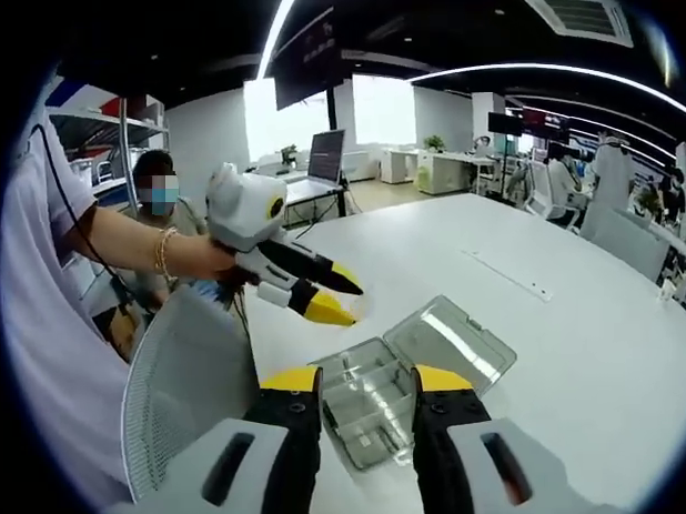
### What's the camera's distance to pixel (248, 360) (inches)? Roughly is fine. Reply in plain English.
About 14 inches from the camera.

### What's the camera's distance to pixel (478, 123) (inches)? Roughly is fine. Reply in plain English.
About 185 inches from the camera.

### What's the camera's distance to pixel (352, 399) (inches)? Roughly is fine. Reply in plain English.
About 11 inches from the camera.

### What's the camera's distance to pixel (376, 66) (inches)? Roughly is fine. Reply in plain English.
About 147 inches from the camera.

